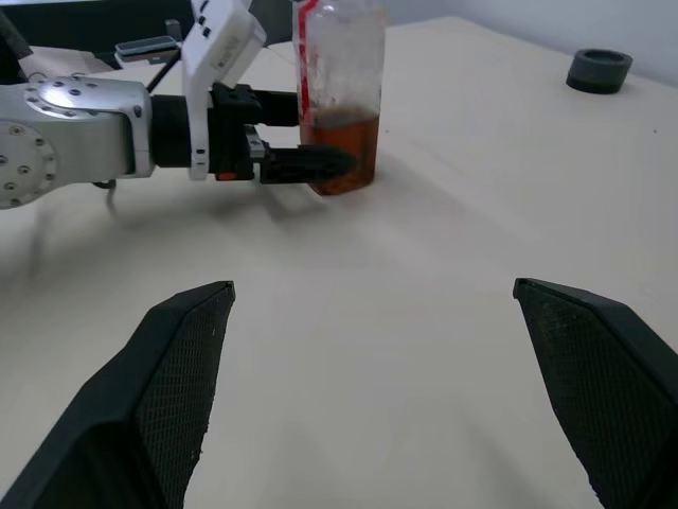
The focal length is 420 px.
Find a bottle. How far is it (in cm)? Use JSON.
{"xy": [340, 34], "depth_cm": 27.6}
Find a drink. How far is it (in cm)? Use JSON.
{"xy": [346, 129], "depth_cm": 31.7}
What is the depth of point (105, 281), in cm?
28.2
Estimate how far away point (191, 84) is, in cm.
25.8
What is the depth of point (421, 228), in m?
0.319
